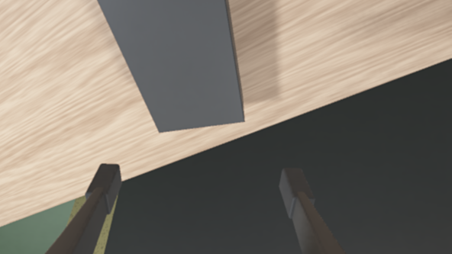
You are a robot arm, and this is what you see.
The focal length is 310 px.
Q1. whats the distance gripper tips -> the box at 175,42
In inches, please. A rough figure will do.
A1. ~4 inches

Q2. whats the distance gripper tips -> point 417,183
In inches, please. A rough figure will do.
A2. ~18 inches

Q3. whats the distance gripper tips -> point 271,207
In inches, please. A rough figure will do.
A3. ~18 inches

